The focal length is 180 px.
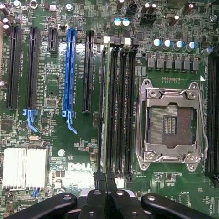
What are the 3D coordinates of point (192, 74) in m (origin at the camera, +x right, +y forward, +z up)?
(0.097, 0.218, 0.041)

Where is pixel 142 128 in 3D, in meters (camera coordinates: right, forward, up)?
(0.037, 0.206, -0.022)

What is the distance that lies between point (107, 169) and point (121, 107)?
0.070 m

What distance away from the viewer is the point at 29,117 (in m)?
0.181

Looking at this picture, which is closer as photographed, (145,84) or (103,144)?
(103,144)

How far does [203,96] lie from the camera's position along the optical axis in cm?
21.9

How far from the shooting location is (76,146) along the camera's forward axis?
0.651 feet

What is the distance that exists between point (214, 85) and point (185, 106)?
1.87 inches

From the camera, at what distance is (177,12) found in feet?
0.718

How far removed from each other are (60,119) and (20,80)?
0.063m

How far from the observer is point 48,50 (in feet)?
0.624

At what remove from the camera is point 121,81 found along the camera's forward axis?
0.206 m

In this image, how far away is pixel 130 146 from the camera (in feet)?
0.666

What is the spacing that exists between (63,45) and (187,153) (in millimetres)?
187

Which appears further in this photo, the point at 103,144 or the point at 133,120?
the point at 133,120

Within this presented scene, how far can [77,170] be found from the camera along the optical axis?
0.197 meters

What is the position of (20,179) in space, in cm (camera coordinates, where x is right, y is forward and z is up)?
(-9.4, 18.1, -7.5)

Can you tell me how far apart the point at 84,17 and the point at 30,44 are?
68 mm

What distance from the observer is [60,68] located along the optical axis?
0.200m

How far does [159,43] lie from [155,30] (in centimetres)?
2.0
